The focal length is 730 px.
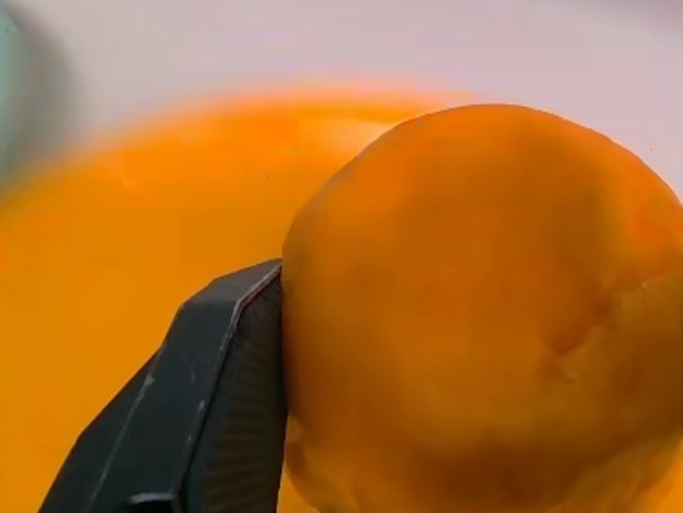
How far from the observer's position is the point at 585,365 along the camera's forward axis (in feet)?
0.26

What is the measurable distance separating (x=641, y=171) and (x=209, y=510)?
6.5cm

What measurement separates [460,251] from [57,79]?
192 millimetres

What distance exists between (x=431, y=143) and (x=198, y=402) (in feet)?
0.14

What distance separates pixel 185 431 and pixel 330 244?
3.2 centimetres

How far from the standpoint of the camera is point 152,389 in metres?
0.07

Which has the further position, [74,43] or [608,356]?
[74,43]

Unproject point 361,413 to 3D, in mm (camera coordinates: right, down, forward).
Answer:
(2, 18, 83)

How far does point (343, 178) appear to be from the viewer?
0.315 feet

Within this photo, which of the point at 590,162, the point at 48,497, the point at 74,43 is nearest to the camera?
the point at 48,497

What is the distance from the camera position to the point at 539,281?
8.1 centimetres

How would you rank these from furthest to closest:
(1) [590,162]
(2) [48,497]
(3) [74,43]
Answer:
1. (3) [74,43]
2. (1) [590,162]
3. (2) [48,497]

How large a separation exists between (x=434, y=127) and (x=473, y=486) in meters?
0.04

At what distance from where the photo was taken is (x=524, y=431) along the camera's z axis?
0.08 metres

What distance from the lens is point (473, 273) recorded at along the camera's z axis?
8.2cm

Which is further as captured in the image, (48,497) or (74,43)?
(74,43)

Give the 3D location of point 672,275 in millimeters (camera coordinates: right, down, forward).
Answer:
(40, 2, 84)

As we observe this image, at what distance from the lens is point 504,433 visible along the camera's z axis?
0.251ft

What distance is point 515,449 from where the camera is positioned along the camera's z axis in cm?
7.6

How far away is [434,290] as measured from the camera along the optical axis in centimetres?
8.3

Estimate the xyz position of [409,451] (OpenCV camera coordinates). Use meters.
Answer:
(0.008, 0.021, 0.079)

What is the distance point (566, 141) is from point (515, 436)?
37 millimetres

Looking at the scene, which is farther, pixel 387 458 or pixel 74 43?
pixel 74 43
